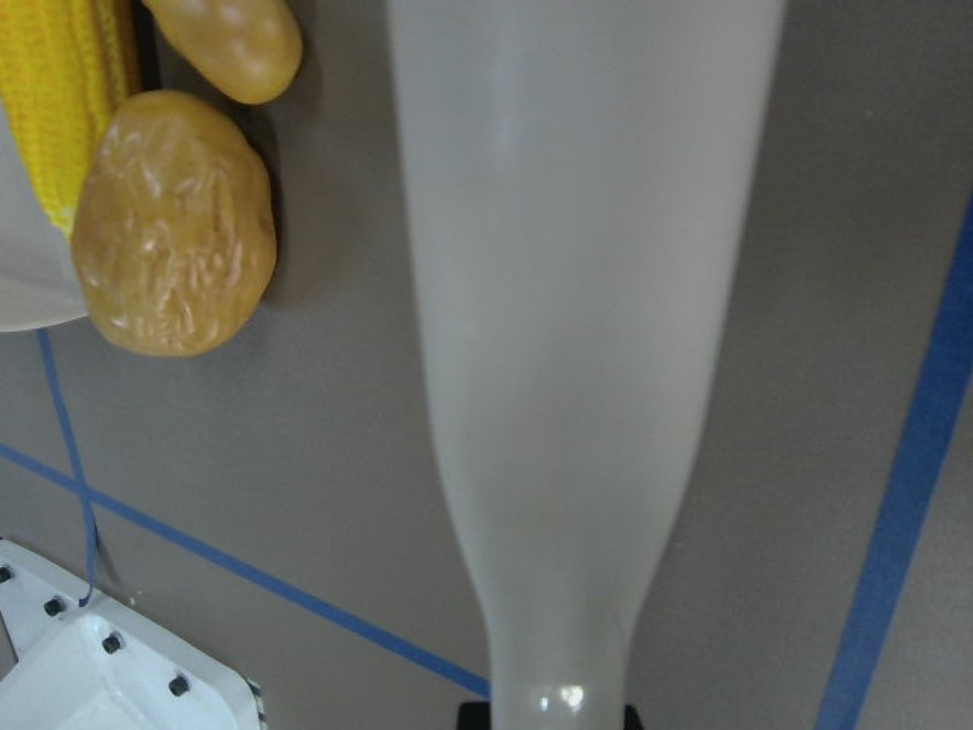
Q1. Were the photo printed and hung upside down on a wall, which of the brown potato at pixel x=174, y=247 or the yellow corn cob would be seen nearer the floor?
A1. the yellow corn cob

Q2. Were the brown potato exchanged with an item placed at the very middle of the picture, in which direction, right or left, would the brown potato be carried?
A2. right

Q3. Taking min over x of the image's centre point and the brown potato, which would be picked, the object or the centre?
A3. the object

